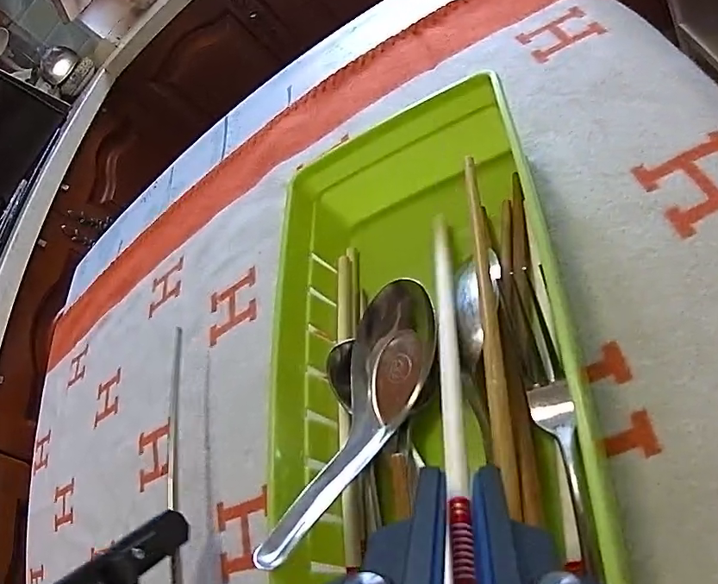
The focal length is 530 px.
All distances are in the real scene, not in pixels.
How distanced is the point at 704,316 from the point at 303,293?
0.167 m

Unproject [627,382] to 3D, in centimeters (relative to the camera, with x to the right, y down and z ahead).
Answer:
(9.1, 3.0, 16.2)

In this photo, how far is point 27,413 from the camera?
0.602 meters

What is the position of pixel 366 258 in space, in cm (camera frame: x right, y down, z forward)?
(0.4, -1.7, 27.3)

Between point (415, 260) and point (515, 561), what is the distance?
0.184 metres

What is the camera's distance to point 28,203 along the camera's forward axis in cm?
72.6

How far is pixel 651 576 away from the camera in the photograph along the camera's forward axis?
12.6cm

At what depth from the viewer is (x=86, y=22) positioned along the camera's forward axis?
1050 mm

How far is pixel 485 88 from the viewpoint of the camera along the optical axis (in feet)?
0.739

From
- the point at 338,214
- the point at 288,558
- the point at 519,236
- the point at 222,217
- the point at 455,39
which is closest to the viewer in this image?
the point at 288,558

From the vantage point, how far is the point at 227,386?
304 mm

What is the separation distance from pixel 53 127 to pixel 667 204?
118.0cm

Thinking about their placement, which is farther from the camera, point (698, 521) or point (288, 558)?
point (288, 558)

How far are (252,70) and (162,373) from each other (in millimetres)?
868

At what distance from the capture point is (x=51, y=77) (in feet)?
3.439

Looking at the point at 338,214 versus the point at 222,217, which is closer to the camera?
the point at 338,214

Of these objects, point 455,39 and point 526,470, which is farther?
point 455,39

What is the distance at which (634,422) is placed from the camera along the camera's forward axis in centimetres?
15.4

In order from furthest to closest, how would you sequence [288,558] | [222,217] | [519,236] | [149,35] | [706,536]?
[149,35]
[222,217]
[519,236]
[288,558]
[706,536]

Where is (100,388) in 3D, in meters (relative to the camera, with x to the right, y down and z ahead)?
(-0.238, 0.080, 0.432)

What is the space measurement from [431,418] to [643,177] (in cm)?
13.4

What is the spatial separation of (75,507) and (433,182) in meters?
0.390

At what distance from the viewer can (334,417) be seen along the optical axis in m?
0.219
